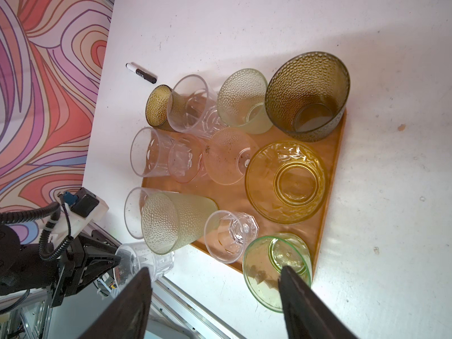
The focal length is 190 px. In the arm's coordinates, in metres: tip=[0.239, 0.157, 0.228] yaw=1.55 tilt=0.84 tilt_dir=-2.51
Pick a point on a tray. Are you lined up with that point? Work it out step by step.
Tray: at (332, 164)
Where the gripper would land if lowered vertically: (294, 228)
Error right in the image: about 0.053 m
Error up in the image: about 0.080 m
Image right, in the arm's axes = (cos(yaw), sin(yaw)) = (cos(1.55), sin(1.55)) = (0.021, 1.000)
Image up, in the arm's axes = (-sin(yaw), cos(yaw)) = (-1.000, 0.021)
Move = error right * image right + error up * image up = 0.053 * (0.021, 1.000) + 0.080 * (-1.000, 0.021) = (-0.079, 0.055) m
New position = tip + move = (0.239, 0.157) + (-0.079, 0.055) = (0.160, 0.212) m
Length of the move = sqrt((-0.079)^2 + 0.055^2) = 0.096 m
Lined up (within 0.02 m)? 0.096 >= 0.02, so no
